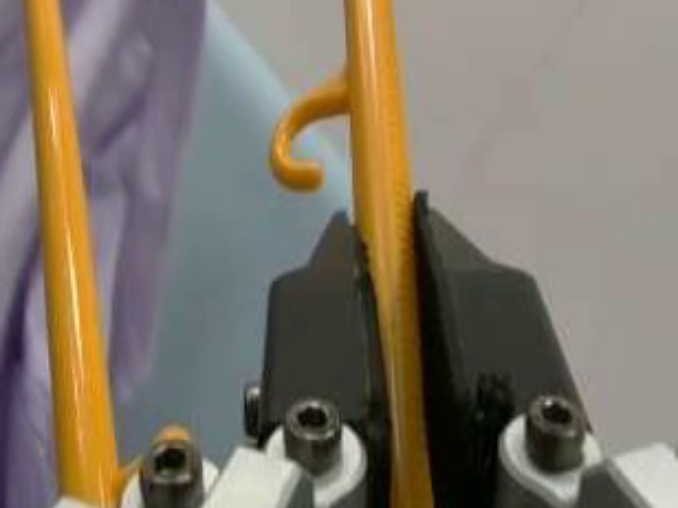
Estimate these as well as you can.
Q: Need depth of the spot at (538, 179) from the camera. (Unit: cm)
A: 75.8 cm from the camera.
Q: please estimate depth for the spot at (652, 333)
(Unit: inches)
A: I'd say 27.1 in.
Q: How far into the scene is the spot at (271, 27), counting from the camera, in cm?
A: Around 87.6 cm.
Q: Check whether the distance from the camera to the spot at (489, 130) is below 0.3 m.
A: no
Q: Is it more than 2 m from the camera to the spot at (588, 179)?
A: no
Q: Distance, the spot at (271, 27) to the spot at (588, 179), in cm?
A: 39.5 cm or so.
